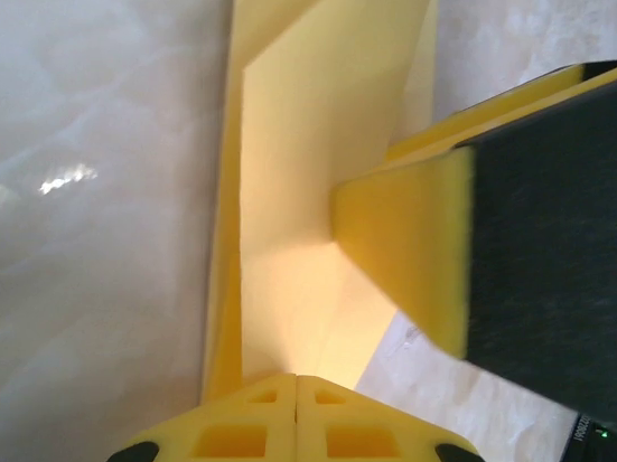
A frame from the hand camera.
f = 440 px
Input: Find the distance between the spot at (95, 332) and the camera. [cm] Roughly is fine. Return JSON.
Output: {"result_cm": 8}
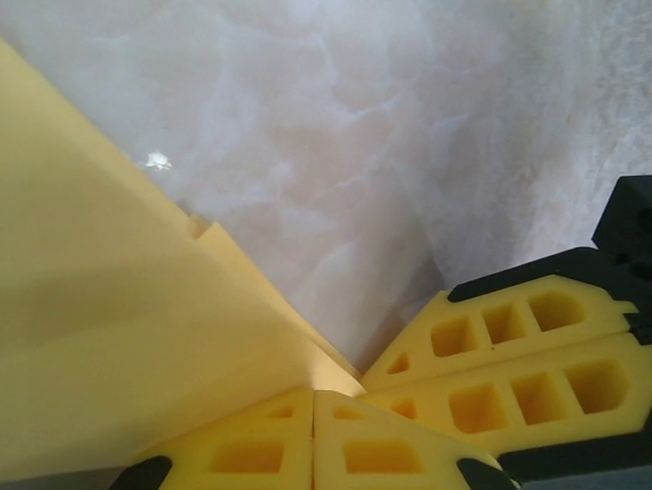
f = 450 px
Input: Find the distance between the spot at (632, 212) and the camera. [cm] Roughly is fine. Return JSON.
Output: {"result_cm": 11}
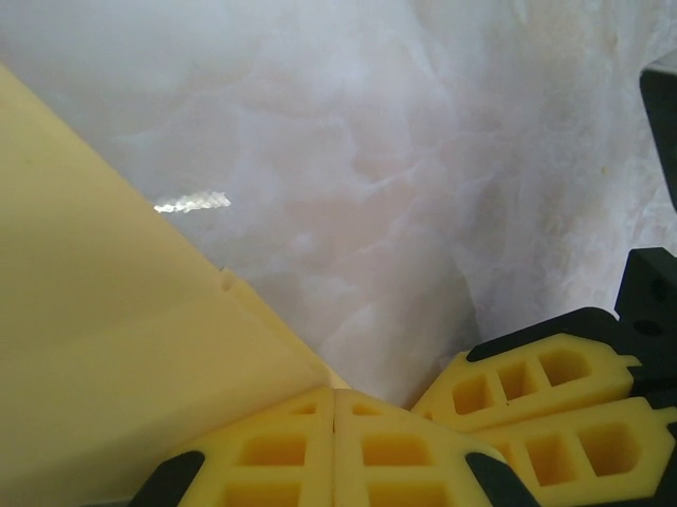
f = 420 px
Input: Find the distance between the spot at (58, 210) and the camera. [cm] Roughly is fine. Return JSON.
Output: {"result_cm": 5}
